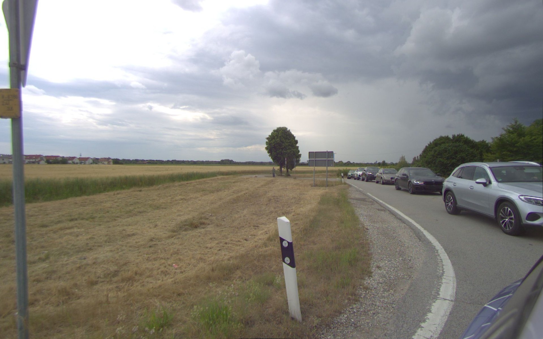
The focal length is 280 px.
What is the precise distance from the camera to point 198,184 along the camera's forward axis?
78.5 feet

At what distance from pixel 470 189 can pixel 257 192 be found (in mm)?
11015

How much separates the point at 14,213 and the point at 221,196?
8088 millimetres

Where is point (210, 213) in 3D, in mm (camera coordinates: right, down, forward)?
(-1888, 1483, 9182)

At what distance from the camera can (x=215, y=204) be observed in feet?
39.7

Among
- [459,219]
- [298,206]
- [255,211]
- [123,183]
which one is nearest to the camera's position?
[459,219]

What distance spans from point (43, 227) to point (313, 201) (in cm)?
943

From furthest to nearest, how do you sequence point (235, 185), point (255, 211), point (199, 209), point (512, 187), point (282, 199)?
point (235, 185), point (282, 199), point (199, 209), point (255, 211), point (512, 187)

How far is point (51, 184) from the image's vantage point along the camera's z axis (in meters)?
14.1

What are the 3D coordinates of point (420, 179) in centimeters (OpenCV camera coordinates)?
(828, 70, 1524)

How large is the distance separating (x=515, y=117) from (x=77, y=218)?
37.7m

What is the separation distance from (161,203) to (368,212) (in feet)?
27.2

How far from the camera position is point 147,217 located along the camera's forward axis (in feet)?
28.8

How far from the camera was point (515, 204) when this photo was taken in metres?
6.11

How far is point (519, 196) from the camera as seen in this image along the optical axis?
6.00 meters

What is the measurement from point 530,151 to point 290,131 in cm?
3119

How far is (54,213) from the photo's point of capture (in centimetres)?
930

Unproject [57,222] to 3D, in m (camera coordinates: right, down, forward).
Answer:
(-5.94, 1.52, 7.92)

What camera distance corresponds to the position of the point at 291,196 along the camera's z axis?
48.3 ft

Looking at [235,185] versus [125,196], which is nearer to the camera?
[125,196]

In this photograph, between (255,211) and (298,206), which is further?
(298,206)

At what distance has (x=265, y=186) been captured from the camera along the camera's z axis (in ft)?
72.5

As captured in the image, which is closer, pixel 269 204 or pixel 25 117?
pixel 25 117
